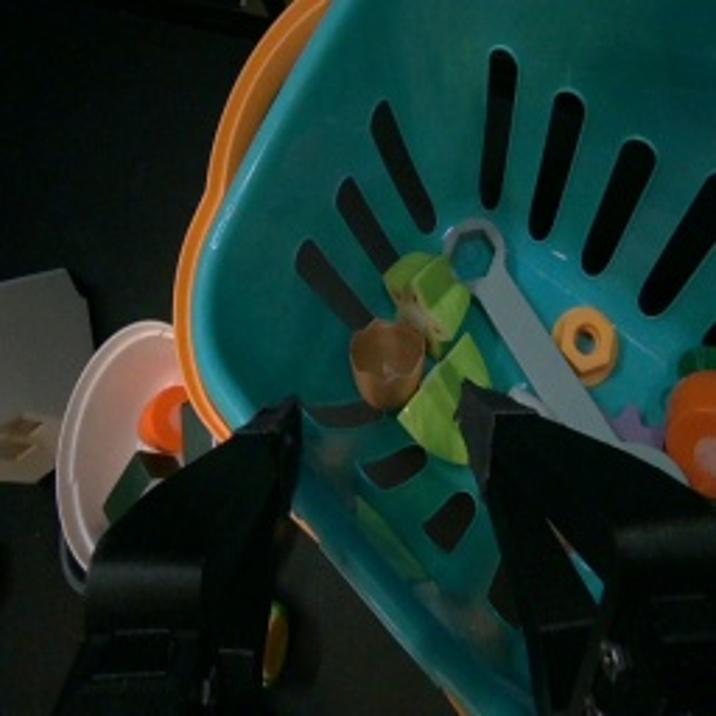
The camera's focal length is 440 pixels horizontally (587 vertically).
Tell me how far into the scene point (225, 79) sits, measured from the camera.
386 mm

Depth ordering question: point (314, 585) in front of point (37, 591) relative to the camera?
yes

camera distance: point (172, 457) less than point (76, 160)?
yes

What's the distance from my viewpoint to point (18, 309)?
312 mm

Say how far point (76, 160) is from point (37, 591).
301 mm

Based on this photo, what's the distance between point (225, 79) and point (314, 585)?
325 mm

From the camera's point of view, is point (597, 124) more than 80 mm away?
yes

